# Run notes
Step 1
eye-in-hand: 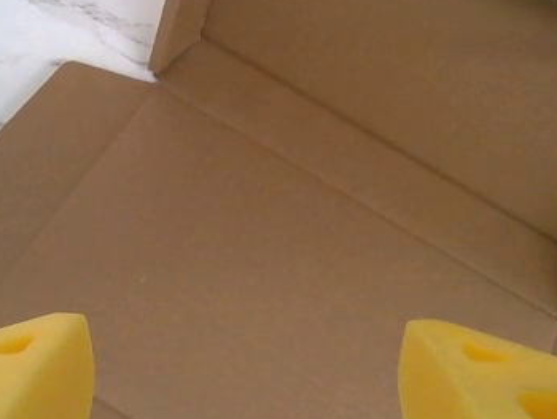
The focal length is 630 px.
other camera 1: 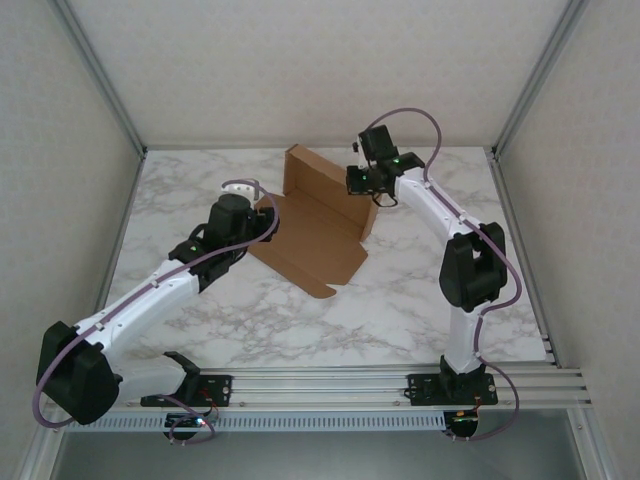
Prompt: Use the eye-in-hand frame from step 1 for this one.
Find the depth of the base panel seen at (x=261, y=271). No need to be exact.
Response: 33 centimeters

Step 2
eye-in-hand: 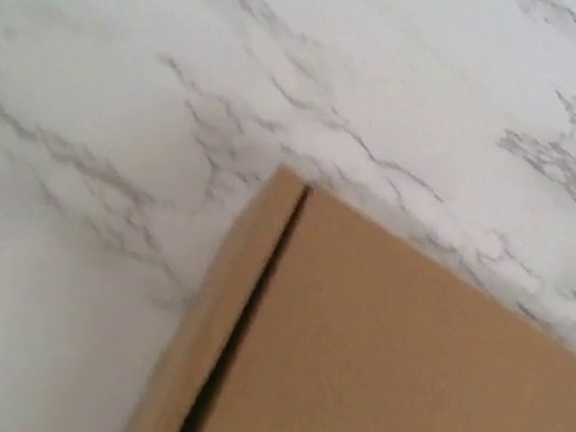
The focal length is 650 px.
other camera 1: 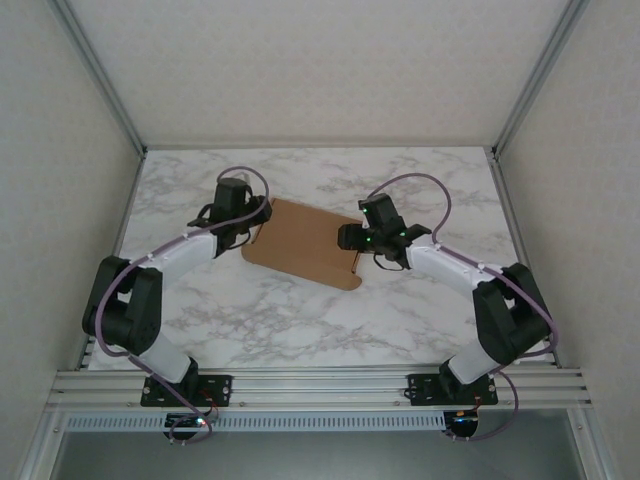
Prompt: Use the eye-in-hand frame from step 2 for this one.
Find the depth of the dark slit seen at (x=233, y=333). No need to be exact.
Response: 17 centimeters

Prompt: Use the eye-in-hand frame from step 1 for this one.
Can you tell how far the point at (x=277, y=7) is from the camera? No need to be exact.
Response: 34 centimeters

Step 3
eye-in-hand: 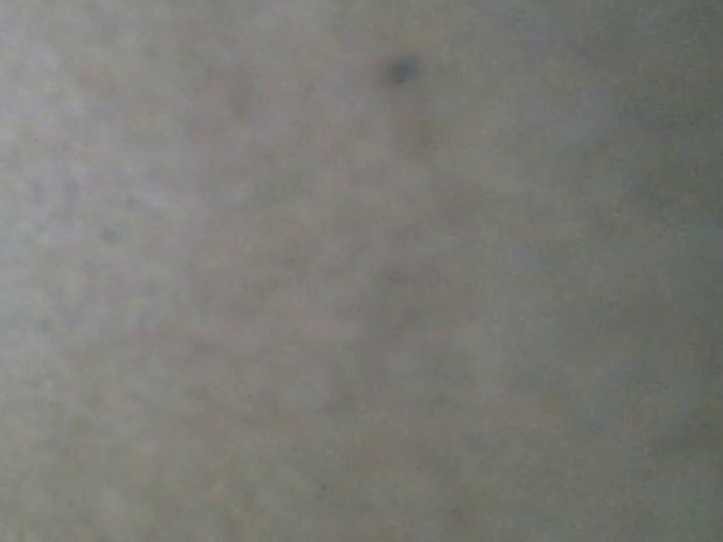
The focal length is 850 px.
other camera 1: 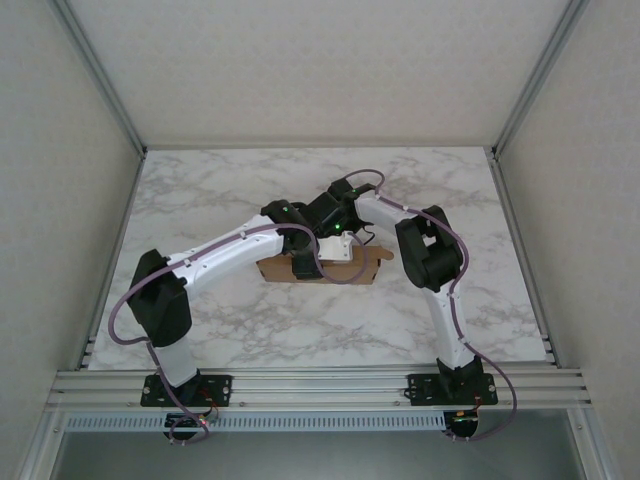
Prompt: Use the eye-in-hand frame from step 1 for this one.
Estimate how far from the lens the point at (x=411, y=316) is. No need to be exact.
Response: 35 centimeters

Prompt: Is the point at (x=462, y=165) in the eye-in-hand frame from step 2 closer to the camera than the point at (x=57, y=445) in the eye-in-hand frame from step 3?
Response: No

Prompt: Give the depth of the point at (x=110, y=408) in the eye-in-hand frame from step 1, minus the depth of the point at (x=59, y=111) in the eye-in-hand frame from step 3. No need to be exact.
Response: 24 centimeters

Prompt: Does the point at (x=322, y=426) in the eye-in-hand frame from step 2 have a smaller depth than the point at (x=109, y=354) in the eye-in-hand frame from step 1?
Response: Yes

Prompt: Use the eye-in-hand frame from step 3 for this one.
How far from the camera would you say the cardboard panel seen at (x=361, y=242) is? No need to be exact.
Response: 4 centimeters

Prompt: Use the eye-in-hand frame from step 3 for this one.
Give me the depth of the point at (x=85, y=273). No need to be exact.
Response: 4 centimeters

